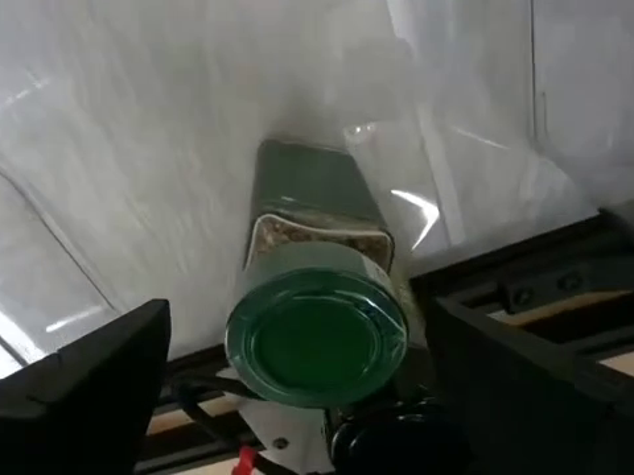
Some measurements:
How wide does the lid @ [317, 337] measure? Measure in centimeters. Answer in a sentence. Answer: I'd put it at 4.4 cm.
